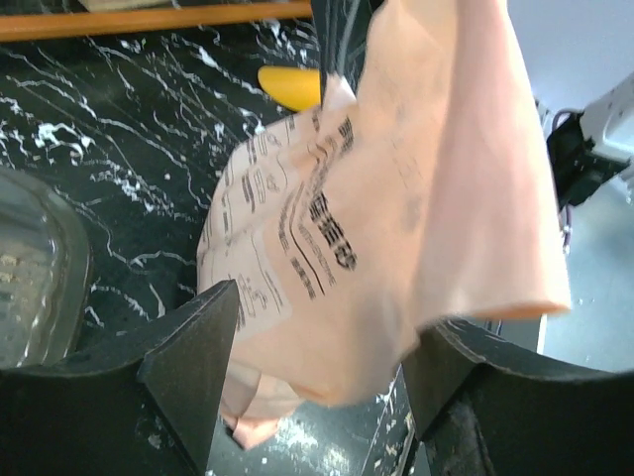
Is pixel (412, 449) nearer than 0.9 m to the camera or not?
yes
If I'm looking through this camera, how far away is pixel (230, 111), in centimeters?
42.3 cm
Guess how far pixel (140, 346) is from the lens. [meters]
0.083 m
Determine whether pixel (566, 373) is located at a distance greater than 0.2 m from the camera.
no
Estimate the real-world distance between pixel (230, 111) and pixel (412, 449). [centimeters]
38.9 cm
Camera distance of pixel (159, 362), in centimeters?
7.9 cm
